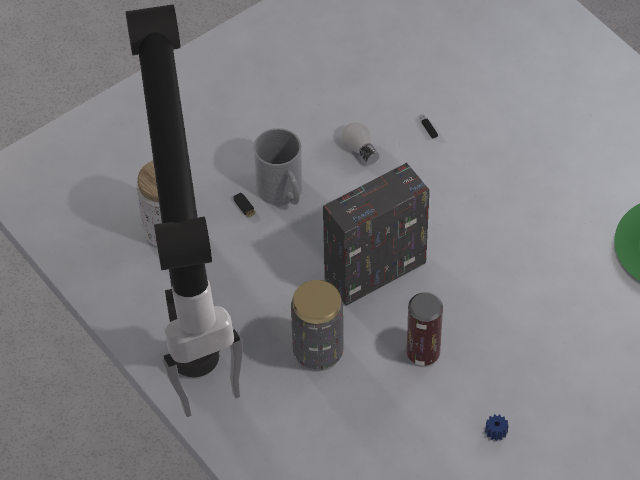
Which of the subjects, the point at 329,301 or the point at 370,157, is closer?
the point at 329,301

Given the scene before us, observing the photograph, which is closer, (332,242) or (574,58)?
(332,242)

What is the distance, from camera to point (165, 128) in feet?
8.393

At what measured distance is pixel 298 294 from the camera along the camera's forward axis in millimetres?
3074

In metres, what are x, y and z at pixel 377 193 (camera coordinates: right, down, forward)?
(0.089, -0.072, 3.116)

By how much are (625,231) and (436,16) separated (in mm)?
566

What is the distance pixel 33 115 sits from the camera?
4.592m

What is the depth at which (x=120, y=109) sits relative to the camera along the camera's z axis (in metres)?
3.479

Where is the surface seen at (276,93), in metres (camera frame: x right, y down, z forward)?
(-0.075, -0.253, 3.495)

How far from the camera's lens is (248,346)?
10.470ft

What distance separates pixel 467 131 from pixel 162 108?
38.52 inches

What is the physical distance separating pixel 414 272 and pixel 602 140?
1.386ft

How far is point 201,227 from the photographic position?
2.489 m

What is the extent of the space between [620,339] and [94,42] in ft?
6.331

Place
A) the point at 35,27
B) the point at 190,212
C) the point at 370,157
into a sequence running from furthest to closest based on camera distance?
the point at 35,27
the point at 370,157
the point at 190,212

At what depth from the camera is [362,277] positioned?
319.7 cm

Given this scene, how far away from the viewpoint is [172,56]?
8.595ft
